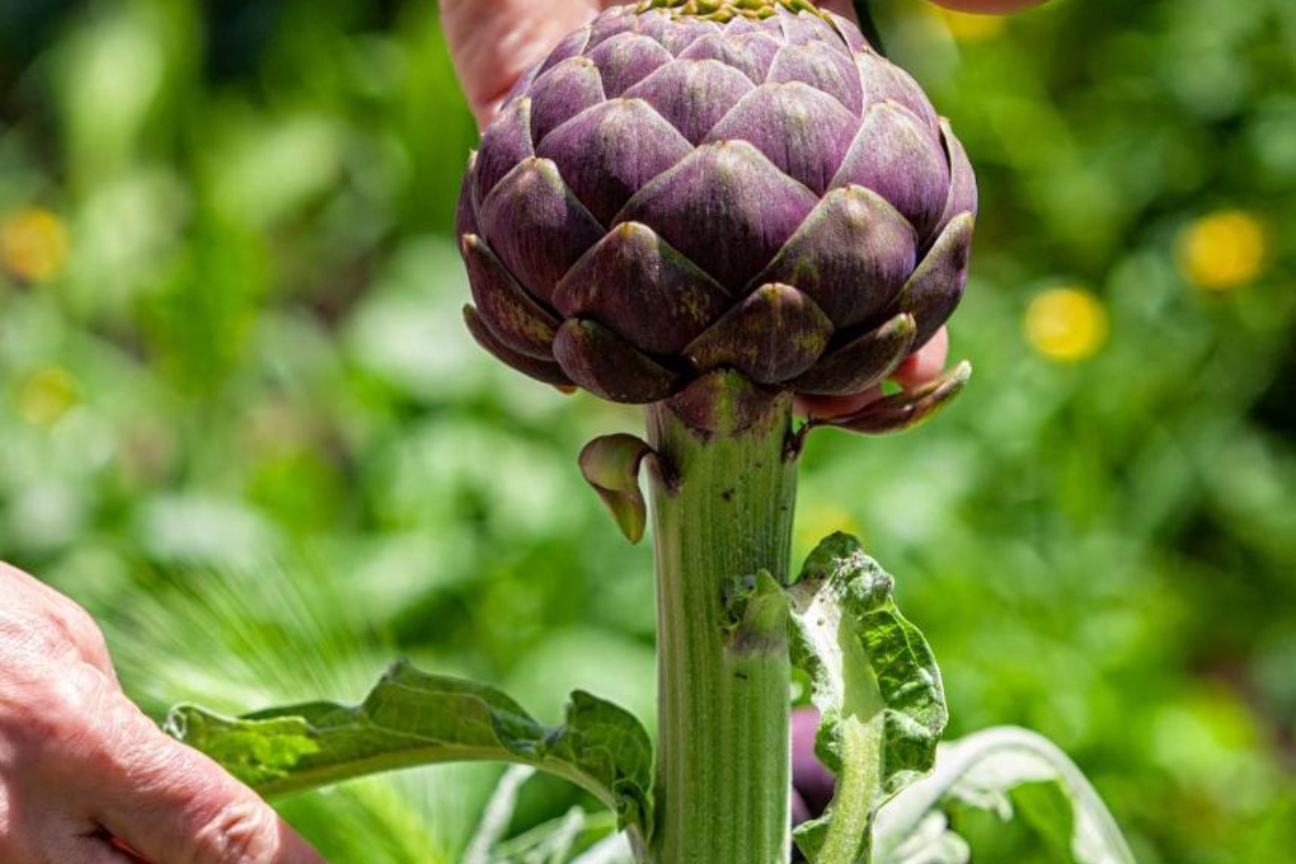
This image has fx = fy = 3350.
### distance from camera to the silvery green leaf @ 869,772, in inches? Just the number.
26.9

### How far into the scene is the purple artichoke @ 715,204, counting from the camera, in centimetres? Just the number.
67.3

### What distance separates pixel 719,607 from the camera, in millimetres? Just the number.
717

